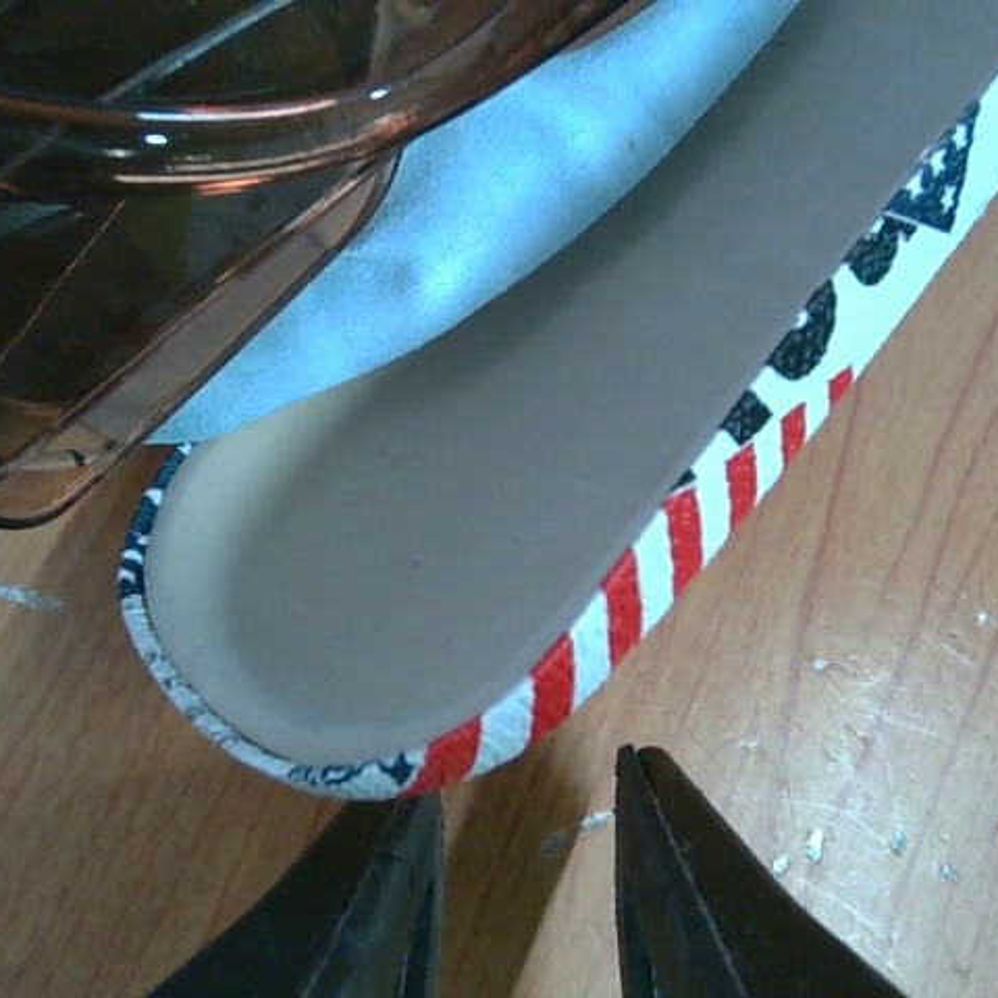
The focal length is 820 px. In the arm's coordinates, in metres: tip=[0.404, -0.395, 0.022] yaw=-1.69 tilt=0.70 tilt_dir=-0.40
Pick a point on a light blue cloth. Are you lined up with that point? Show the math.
Light blue cloth: at (508, 181)
Spot straight below the gripper: (514, 791)
Offset right in the picture ~ -0.006 m
Offset up in the picture ~ 0.073 m
Picture right, in the arm's axes = (cos(yaw), sin(yaw)) = (cos(-1.69), sin(-1.69)) = (-0.119, -0.993)
Picture up, in the arm's axes = (-sin(yaw), cos(yaw)) = (0.993, -0.119)
Move = offset right * picture right + offset up * picture up = -0.006 * (-0.119, -0.993) + 0.073 * (0.993, -0.119) = (0.073, -0.003) m
New position = tip + move = (0.404, -0.395) + (0.073, -0.003) = (0.477, -0.398) m
Length of the move = sqrt(0.073**2 + (-0.003)**2) = 0.073 m
Lined up (within 0.02 m)? 0.073 >= 0.02, so no
